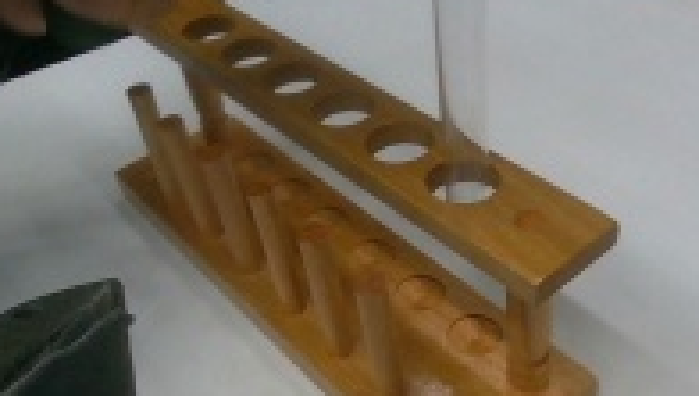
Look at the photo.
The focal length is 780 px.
the spot at <187, 272>/the spot at <633, 33> farther from lens	The spot at <633, 33>.
camera-to-spot at <244, 180> distance	36.3 cm.
range to the spot at <126, 69>	50.2 cm.
the spot at <112, 379> z distance from camera	8.5 cm.
the spot at <608, 379> vs the spot at <133, 330> farther	The spot at <133, 330>.
point-to-point distance the spot at <608, 379>–the spot at <187, 272>	18.5 cm.
straight-line distance the spot at <112, 379> to the spot at <633, 33>	43.9 cm.
